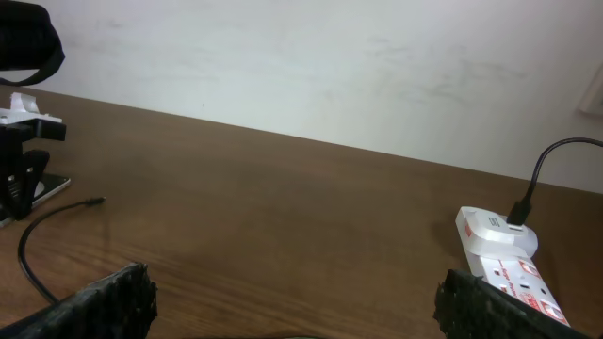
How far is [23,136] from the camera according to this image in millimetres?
328

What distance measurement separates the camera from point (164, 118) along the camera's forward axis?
665mm

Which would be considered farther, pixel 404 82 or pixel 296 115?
pixel 296 115

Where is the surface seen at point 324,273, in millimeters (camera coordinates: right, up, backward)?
(27, -112, -326)

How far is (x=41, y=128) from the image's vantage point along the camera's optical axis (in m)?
0.365

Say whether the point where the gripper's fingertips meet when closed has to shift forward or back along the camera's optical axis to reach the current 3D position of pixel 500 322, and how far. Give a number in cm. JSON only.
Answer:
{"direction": "back", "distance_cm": 2.7}

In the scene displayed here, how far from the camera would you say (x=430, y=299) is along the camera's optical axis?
30.9cm

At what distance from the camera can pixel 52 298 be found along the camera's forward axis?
267 millimetres

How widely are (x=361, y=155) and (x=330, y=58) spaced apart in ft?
0.627

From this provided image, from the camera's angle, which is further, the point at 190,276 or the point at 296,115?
the point at 296,115

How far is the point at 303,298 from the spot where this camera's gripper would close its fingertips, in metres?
0.220

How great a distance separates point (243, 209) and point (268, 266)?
106 mm

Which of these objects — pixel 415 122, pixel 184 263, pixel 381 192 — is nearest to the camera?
pixel 184 263

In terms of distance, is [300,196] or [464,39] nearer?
[300,196]

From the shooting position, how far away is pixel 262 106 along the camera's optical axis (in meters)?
0.634

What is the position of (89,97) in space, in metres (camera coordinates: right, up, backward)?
(-0.497, 0.169, -0.721)

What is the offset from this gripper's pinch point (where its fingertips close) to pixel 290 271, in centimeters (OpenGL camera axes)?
(-0.8, -7.4, -22.8)

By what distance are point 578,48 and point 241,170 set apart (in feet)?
1.846

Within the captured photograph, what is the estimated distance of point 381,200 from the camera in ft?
1.527

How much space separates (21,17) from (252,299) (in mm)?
372

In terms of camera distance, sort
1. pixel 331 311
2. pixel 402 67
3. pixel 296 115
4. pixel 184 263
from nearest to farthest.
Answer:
1. pixel 331 311
2. pixel 184 263
3. pixel 402 67
4. pixel 296 115

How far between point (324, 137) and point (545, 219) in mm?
394

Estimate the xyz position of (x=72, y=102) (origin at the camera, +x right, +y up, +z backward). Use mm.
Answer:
(-519, 152, -694)

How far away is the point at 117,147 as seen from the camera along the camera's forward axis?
0.526m

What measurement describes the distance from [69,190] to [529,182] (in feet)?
2.492

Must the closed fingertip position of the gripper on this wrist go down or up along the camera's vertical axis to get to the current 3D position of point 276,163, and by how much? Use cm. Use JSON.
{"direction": "up", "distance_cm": 4.4}

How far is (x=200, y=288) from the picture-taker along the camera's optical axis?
0.293 metres
